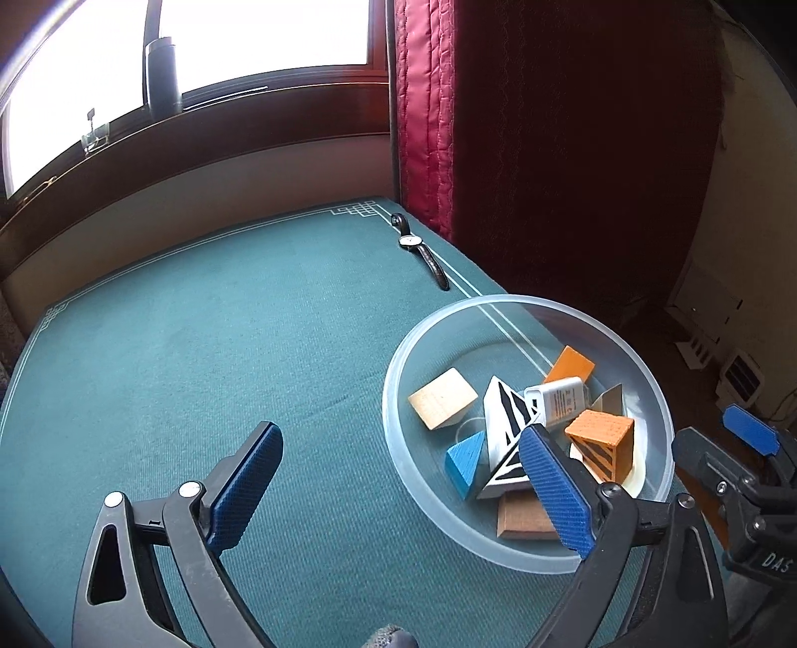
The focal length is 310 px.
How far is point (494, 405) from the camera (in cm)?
18.6
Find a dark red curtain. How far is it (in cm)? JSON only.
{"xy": [548, 124], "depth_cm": 32.4}
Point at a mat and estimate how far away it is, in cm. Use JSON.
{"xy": [199, 349], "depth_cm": 25.3}
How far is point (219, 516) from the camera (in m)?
0.060
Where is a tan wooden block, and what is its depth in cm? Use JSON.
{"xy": [441, 405], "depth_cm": 20.1}
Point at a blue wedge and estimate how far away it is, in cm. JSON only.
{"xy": [466, 460], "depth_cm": 15.9}
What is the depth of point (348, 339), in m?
0.269
